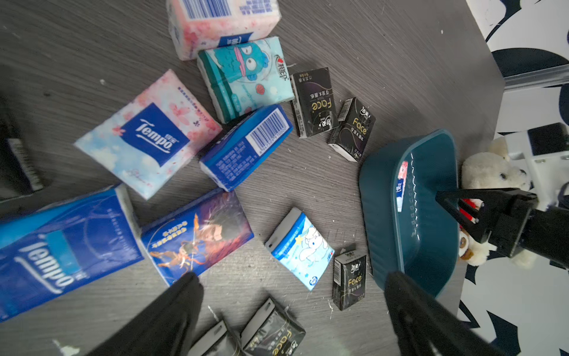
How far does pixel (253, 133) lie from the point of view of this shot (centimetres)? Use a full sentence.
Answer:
Pixel (253, 133) is at a depth of 15.3 cm.
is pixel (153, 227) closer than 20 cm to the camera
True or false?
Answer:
true
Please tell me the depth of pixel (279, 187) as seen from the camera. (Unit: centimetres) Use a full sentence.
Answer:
The distance from the camera to pixel (279, 187) is 22.6 cm.
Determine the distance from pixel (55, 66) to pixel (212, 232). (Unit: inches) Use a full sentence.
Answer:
The distance of pixel (55, 66) from pixel (212, 232) is about 5.8 in.
